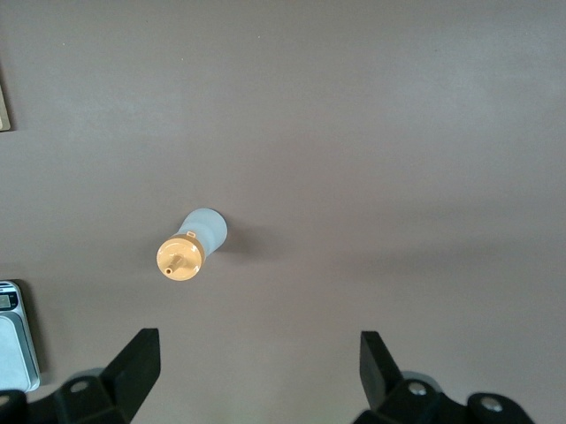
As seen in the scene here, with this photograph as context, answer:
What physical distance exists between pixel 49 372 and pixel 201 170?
1.530ft

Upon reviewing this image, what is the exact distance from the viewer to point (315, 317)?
58.6 cm

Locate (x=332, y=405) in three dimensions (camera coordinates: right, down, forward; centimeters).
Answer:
(8.7, 35.0, 62.0)

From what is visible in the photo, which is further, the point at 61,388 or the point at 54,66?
the point at 54,66

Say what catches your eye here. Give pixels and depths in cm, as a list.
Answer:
- bottle (194, 246): 40.0 cm

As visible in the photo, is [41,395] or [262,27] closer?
[262,27]

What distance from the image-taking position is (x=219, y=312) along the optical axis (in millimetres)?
586

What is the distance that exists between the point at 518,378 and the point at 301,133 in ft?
1.897

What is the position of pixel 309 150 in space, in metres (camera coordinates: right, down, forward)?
(0.038, -0.097, 0.530)

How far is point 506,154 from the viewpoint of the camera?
528 millimetres

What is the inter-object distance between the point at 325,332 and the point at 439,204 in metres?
0.288

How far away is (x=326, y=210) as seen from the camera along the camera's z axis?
54.9 centimetres

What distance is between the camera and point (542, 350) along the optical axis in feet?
1.947

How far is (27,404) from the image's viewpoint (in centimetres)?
10.6

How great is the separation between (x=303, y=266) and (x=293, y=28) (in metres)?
0.365

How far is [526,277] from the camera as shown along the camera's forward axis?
56.8 cm

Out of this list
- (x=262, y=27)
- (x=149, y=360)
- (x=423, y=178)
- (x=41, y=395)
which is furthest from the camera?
(x=41, y=395)

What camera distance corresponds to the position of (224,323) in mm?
590
